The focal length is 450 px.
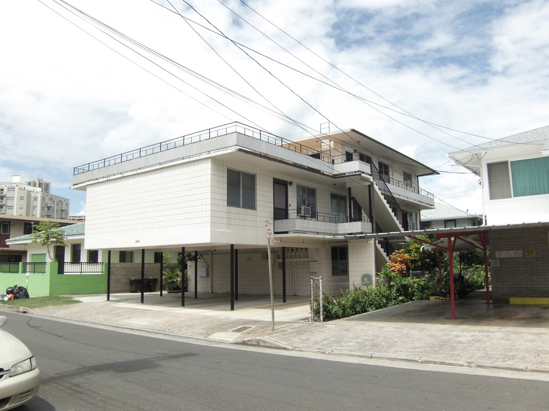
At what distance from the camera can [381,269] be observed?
73.6 ft

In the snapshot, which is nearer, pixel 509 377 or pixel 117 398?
pixel 117 398

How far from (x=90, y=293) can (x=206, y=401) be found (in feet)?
80.4

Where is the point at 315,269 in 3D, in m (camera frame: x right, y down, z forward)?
(2.18, 3.43, 24.27)

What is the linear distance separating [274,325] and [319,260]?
1017 cm

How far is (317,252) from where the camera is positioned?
2438 cm

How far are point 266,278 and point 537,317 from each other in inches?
593

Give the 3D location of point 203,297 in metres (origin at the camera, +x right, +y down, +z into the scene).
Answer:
(-4.08, 5.30, 26.27)

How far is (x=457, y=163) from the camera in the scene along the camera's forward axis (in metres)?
16.2

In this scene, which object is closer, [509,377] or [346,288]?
[509,377]

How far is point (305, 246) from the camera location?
23.2 m

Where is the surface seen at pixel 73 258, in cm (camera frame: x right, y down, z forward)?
(-1458, 388, 3300)

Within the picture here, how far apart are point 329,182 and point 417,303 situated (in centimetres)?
877

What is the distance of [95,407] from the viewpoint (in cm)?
643

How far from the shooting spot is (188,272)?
102ft

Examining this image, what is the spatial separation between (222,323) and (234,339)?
251 centimetres

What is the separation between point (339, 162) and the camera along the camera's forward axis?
89.9 feet

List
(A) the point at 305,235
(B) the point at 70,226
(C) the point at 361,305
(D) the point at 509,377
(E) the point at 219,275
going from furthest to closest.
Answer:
1. (B) the point at 70,226
2. (E) the point at 219,275
3. (A) the point at 305,235
4. (C) the point at 361,305
5. (D) the point at 509,377

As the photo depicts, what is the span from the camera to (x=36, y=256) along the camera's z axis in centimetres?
3544

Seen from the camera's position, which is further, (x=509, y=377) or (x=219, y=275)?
(x=219, y=275)

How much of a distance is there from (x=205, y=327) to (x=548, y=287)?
12.8 meters

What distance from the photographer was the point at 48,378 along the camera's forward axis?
26.3 ft

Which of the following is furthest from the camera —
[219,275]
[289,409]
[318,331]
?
[219,275]
